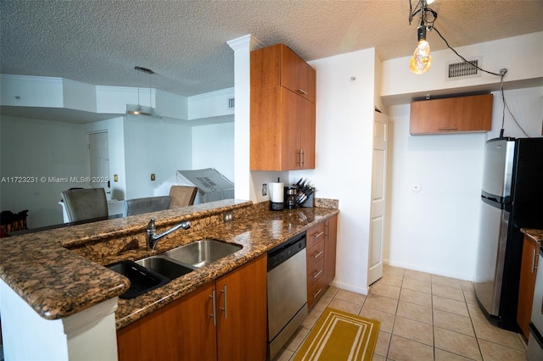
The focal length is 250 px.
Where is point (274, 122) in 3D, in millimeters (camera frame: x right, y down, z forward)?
(26, -517, 2221)

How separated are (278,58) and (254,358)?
7.36ft

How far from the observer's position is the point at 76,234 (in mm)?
1311

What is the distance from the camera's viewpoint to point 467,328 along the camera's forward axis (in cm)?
209

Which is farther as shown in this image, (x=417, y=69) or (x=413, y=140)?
(x=413, y=140)

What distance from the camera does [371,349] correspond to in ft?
6.09

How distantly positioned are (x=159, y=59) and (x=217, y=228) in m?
2.12

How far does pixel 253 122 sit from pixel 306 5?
0.99 metres

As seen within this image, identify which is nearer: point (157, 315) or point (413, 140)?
point (157, 315)

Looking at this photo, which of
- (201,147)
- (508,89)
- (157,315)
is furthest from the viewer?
(201,147)

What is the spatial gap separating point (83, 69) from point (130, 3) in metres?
1.93

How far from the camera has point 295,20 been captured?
199 centimetres

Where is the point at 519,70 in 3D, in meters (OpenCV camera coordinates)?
(2.26, -1.00, 2.27)

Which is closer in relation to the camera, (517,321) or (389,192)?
(517,321)

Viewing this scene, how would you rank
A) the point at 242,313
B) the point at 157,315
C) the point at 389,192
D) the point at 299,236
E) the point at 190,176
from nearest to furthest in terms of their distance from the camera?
the point at 157,315 → the point at 242,313 → the point at 299,236 → the point at 389,192 → the point at 190,176

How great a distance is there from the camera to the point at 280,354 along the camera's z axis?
1.81 m

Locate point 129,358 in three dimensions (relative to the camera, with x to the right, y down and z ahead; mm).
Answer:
(-487, 613, 856)

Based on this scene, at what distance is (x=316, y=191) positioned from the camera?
2.88m

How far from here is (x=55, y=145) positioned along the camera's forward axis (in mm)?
4621

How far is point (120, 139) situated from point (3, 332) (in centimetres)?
385

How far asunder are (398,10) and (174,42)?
1.95 m

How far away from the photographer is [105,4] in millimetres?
1830

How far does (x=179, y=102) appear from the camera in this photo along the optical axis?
174 inches
